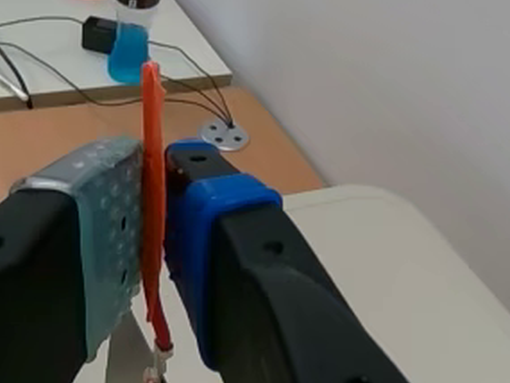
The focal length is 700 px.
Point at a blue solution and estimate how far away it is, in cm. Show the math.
Location: (129, 54)
Edge pixels: (121, 80), (138, 26)
Span in the image = √((138 - 121)² + (80 - 26)²) = 57 px
Real span ≈ 9.1 cm
Distance = focal length · real span / span in the image = 700 · 9.1 / 57 = 111.8 cm
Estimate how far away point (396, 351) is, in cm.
52.4
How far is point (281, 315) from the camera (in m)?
0.075
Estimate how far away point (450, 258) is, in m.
0.613
